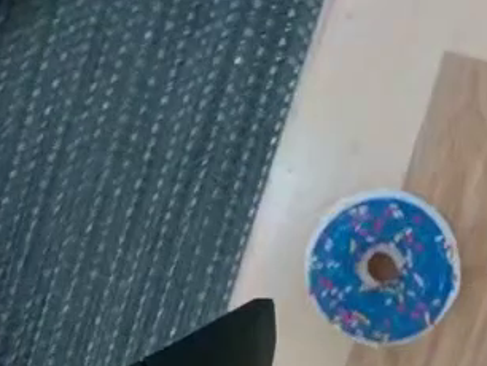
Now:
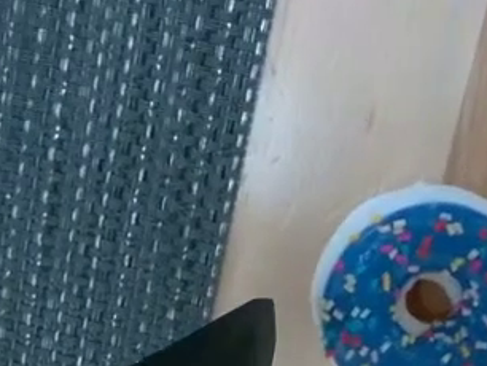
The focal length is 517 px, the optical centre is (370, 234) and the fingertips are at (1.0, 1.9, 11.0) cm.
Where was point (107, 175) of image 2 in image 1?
[180, 173]
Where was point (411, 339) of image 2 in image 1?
[366, 288]
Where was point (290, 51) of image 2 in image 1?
[307, 102]
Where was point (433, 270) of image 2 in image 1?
[384, 242]
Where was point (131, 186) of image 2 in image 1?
[195, 181]
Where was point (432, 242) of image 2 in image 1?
[383, 222]
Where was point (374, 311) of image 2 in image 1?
[343, 264]
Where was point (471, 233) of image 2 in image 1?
[409, 217]
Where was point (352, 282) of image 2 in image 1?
[330, 244]
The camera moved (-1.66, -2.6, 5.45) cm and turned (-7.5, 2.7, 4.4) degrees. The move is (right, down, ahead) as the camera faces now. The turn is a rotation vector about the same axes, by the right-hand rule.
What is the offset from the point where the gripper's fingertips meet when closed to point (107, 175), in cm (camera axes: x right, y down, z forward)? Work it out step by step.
Same point in image 1: (180, 173)
Lens distortion: small
With the camera's turn undone = (180, 173) rotated by (7.5, -2.7, -4.4) degrees = (140, 118)
Shift in y = 118 - 175 = -57 px
Pixels from centre = 118 - 234 = -116 px
Depth = (focal length * move down - pixels from centre * move ahead) / shift = (517 * (-2.6) - (-116) * 5.45) / (-57) = (-1344.2 - (-632.2)) / (-57) = -712 / (-57) = 12.5 cm
Right of the camera = (x - centre x) * depth / focal length = (107 - 370) * 12.5 / 517 = -6.4 cm
Down from the camera = (y - centre y) * depth / focal length = (175 - 234) * 12.5 / 517 = -1.4 cm
From the fingertips = (right, down, depth) - fingertips = (-6.4, -1.4, 12.5) - (1.0, 1.9, 11.0) = (-7.4, -3.3, 1.5) cm
Between the fingers? no
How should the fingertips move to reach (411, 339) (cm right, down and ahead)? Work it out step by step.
Same point in image 1: (366, 288)
Lens distortion: small
With the camera's turn undone = (366, 288) rotated by (7.5, -2.7, -4.4) degrees = (343, 221)
Shift in y = 221 - 339 = -118 px
Pixels from centre = 221 - 234 = -13 px
Depth = (focal length * move down - pixels from centre * move ahead) / shift = (517 * (-2.6) - (-13) * 5.45) / (-118) = (-1344.2 - (-70.85)) / (-118) = -1273.35 / (-118) = 10.8 cm
Right of the camera = (x - centre x) * depth / focal length = (411 - 370) * 10.8 / 517 = 0.9 cm
Down from the camera = (y - centre y) * depth / focal length = (339 - 234) * 10.8 / 517 = 2.2 cm
From the fingertips = (right, down, depth) - fingertips = (0.9, 2.2, 10.8) - (1.0, 1.9, 11.0) = (-0.1, 0.3, -0.2) cm
Between the fingers? yes
